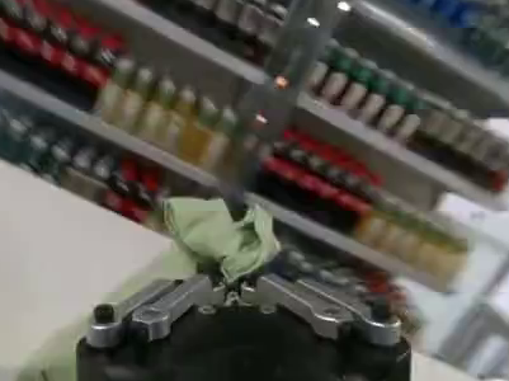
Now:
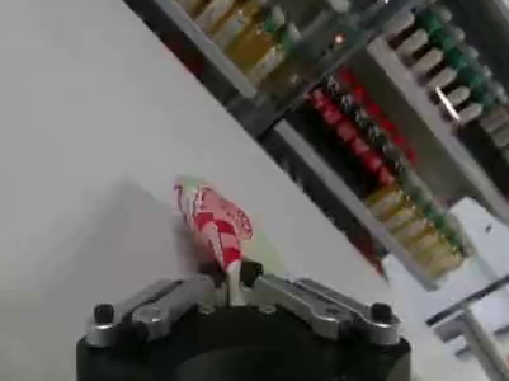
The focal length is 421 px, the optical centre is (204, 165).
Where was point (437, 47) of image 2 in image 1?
[355, 81]
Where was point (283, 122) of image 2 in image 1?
[248, 193]
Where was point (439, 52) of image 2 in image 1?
[359, 85]
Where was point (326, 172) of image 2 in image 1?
[306, 223]
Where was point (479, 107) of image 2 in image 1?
[415, 116]
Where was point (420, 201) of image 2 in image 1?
[403, 216]
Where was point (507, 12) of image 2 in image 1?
[400, 32]
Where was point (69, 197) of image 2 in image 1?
out of view
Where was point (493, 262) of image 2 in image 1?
[503, 237]
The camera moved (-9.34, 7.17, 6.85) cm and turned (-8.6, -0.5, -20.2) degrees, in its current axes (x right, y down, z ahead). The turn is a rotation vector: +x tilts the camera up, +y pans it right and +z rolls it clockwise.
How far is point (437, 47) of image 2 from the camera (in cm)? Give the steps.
Same point in image 1: (355, 81)
Lens distortion: small
Corrected for the turn = (355, 81) rotated by (8.6, 0.5, 20.2) degrees = (396, 75)
Shift in x = 396 - 437 = -41 px
Pixels from centre = 396 - 204 = 192 px
Depth = (focal length * move right - pixels from centre * move ahead) / shift = (421 * (-9.34) - 192 * 6.85) / (-41) = (-3932.14 - 1315.2) / (-41) = -5247.34 / (-41) = 128.0 cm
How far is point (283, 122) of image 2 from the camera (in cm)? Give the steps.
Same point in image 1: (248, 193)
Lens distortion: small
Corrected for the turn = (248, 193) rotated by (8.6, 0.5, 20.2) degrees = (250, 145)
Shift in x = 250 - 283 = -33 px
Pixels from centre = 250 - 204 = 46 px
Depth = (focal length * move right - pixels from centre * move ahead) / shift = (421 * (-9.34) - 46 * 6.85) / (-33) = (-3932.14 - 315.1) / (-33) = -4247.24 / (-33) = 128.7 cm
